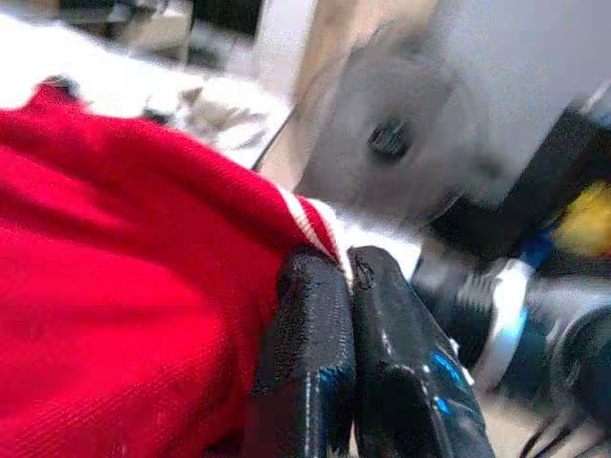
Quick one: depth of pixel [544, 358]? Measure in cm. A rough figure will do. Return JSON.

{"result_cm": 22}

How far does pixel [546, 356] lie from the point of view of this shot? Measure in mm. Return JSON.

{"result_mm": 225}

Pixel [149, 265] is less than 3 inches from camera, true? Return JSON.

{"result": false}

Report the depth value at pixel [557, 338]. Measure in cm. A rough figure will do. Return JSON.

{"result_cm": 22}

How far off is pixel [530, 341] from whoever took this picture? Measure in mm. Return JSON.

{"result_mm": 226}

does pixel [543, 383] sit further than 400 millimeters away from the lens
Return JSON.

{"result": false}

